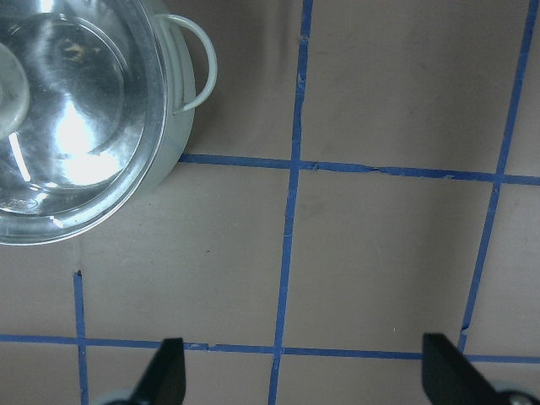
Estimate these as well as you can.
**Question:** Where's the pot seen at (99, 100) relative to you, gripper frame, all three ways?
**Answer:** 6.9 inches left, then 5.1 inches up, then 8.8 inches forward.

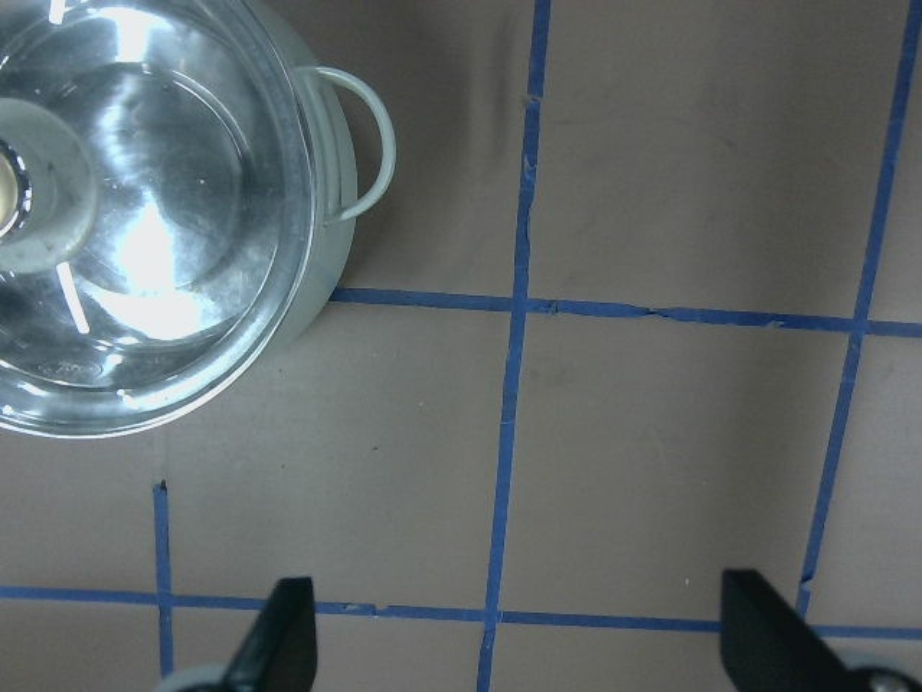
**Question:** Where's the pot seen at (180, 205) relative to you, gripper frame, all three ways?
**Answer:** 6.9 inches left, then 4.5 inches up, then 9.5 inches forward.

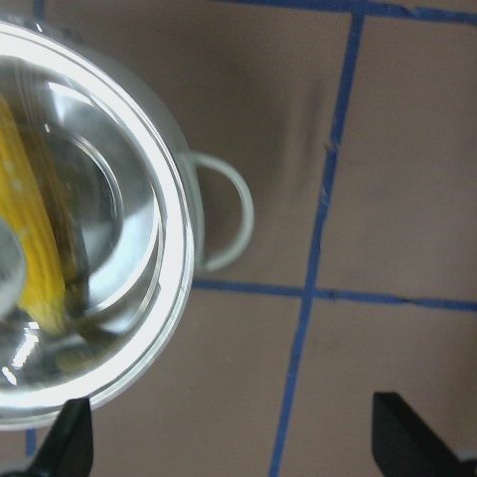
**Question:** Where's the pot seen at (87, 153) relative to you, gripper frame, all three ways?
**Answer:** 3.6 inches left, then 3.9 inches up, then 7.5 inches forward.

